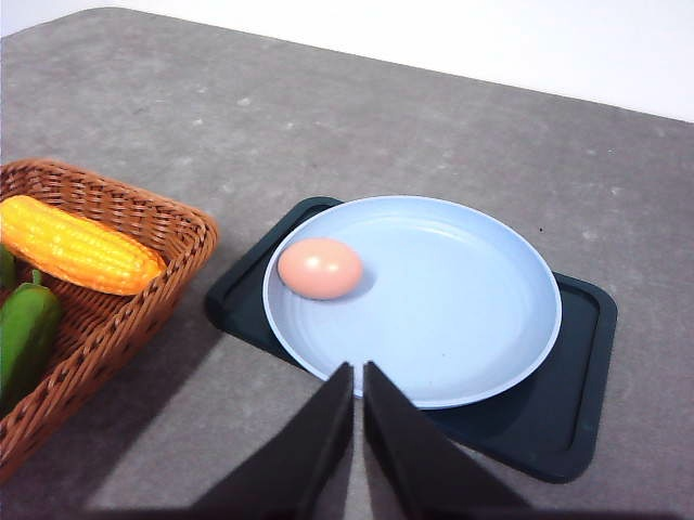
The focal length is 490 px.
**Question:** Check which of the brown wicker basket near (164, 293) and the pinkish-tan egg near (319, 268) is farther from the camera.
**Answer:** It's the pinkish-tan egg.

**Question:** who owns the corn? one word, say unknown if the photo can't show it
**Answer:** Unknown

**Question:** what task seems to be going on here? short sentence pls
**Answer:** The gripper seems to be moving food items between the basket and the plate.

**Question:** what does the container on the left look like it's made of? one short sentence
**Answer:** It looks like woven wicker, or plastic made to look like it.

